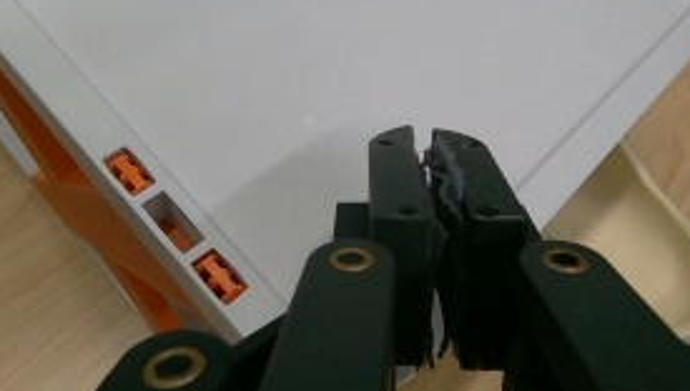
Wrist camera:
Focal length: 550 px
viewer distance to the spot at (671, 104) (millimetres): 389
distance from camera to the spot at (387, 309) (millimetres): 64
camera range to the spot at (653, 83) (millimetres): 141
